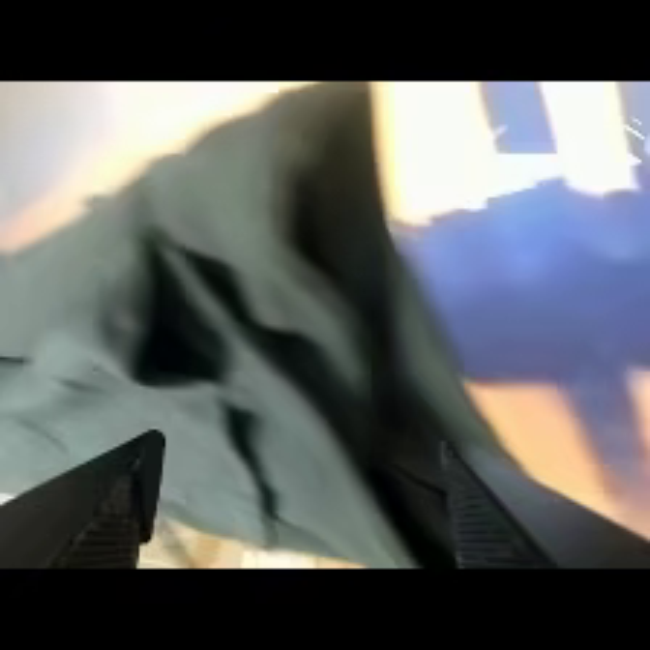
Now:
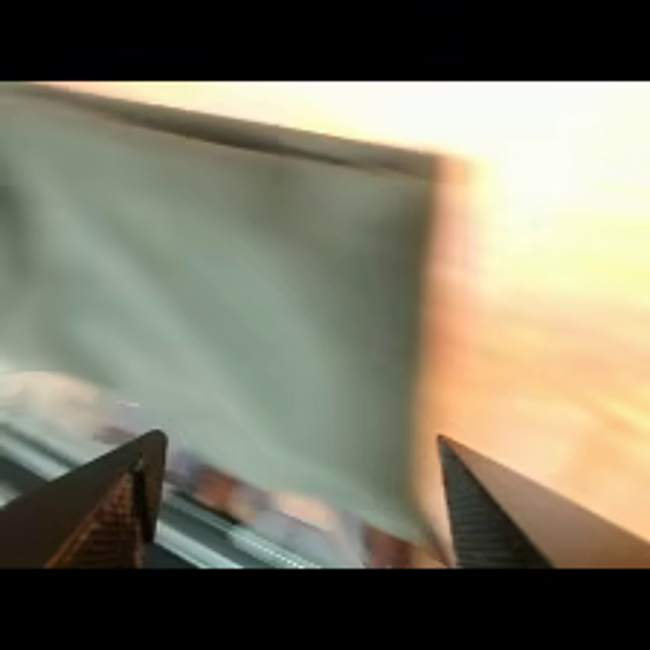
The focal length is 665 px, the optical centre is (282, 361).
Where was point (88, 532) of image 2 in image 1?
on the gripper
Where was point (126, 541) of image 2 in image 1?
on the gripper
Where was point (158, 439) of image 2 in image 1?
on the gripper
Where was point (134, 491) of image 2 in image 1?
on the gripper
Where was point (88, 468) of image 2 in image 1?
on the gripper
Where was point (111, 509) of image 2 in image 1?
on the gripper
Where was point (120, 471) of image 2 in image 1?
on the gripper
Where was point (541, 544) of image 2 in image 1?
on the gripper
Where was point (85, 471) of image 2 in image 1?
on the gripper
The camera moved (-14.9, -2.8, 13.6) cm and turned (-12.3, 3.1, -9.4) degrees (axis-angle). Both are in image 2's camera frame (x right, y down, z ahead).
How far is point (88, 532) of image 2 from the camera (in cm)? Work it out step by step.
Same point in image 1: it moves with the camera, so can't triangulate
Estimated depth ≈ 12.0 cm
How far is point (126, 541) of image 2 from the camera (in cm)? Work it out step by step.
Same point in image 1: it moves with the camera, so can't triangulate
Estimated depth ≈ 14.0 cm
